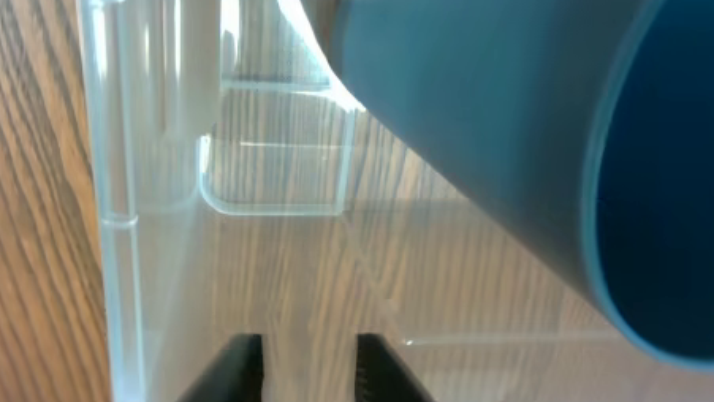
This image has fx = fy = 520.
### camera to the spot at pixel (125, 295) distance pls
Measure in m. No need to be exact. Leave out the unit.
0.12

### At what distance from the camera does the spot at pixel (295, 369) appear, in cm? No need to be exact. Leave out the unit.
33

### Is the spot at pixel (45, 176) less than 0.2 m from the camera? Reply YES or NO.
NO

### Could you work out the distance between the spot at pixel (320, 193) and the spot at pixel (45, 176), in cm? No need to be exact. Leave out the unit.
14

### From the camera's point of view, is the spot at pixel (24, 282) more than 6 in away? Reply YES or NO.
YES

